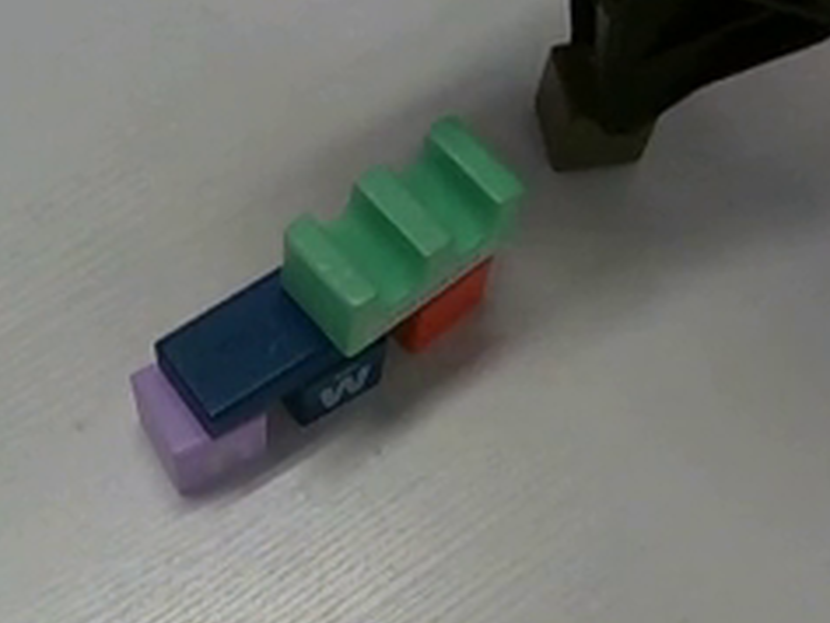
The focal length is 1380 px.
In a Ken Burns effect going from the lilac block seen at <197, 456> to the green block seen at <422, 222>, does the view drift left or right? right
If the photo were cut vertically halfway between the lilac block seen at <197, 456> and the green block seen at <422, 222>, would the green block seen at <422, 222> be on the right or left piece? right
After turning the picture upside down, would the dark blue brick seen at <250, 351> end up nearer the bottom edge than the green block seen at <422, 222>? no
